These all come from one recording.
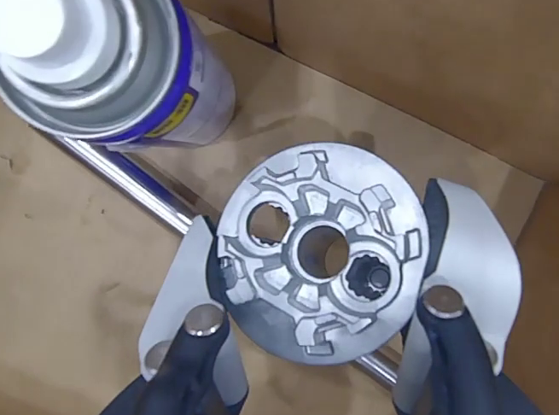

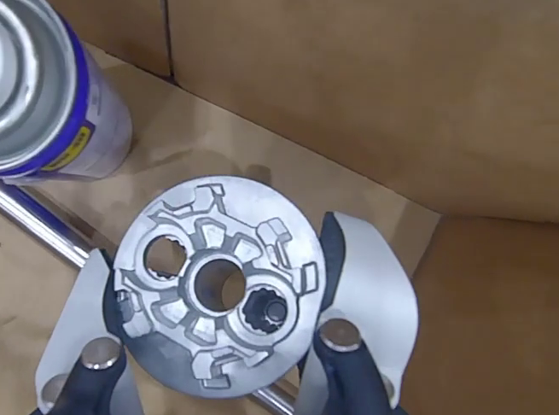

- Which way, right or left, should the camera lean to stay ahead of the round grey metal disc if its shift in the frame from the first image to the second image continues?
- left
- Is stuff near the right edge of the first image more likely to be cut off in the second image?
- no
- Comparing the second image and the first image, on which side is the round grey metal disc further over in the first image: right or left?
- right
